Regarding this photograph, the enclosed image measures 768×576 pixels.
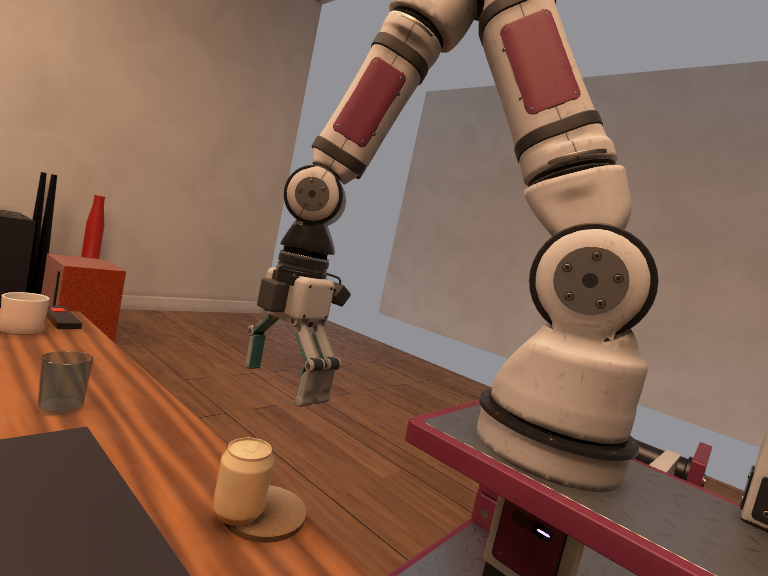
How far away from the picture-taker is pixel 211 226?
11.748 feet

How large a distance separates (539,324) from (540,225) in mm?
991

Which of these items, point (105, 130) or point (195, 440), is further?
point (105, 130)

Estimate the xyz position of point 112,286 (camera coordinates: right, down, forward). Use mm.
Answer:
(-1456, -8, 2319)

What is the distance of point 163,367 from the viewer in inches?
87.79

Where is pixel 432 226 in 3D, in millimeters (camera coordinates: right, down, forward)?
(582, -737, 5186)

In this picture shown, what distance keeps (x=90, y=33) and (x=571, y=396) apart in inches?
138.48

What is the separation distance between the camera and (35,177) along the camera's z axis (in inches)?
105.58

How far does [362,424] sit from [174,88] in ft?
9.061

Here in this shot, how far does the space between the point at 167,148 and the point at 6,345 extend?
264.6 centimetres

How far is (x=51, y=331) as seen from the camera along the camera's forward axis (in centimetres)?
109.8

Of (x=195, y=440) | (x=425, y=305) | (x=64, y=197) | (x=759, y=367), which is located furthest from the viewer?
(x=425, y=305)

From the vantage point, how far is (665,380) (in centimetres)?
357.2

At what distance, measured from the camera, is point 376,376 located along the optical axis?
9.417 feet

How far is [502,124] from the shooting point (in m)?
4.686

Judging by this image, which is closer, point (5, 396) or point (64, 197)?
point (5, 396)

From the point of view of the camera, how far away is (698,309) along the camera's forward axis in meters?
3.463

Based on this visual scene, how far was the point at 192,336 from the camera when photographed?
2.870 m

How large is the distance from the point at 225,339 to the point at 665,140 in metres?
3.913

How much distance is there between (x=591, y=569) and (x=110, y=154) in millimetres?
3421

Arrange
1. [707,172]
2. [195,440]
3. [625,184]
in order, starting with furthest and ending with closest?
1. [707,172]
2. [195,440]
3. [625,184]

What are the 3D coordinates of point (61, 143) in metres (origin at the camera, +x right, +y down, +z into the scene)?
(-2.043, -0.915, 2.739)

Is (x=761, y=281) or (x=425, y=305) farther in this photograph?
(x=425, y=305)
